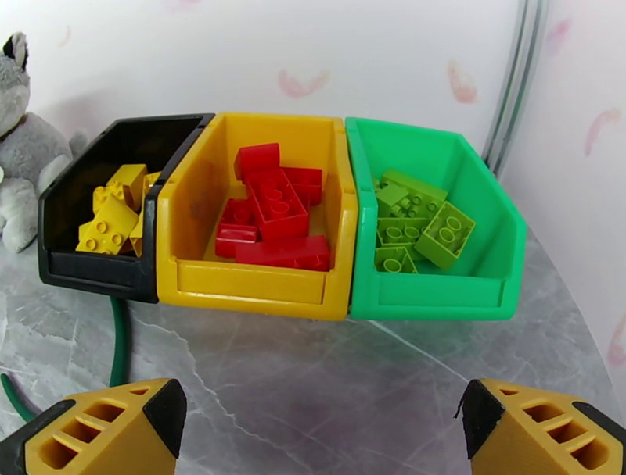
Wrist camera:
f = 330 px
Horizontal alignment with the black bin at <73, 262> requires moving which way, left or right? left
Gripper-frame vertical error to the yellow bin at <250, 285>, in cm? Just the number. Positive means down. 2.7
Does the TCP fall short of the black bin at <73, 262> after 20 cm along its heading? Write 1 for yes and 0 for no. 0
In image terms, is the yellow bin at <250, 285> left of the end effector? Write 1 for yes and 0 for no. 1
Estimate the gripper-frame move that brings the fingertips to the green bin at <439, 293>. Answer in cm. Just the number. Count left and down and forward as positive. [-7.2, 3.5, 10.1]
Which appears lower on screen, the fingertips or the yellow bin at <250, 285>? the fingertips
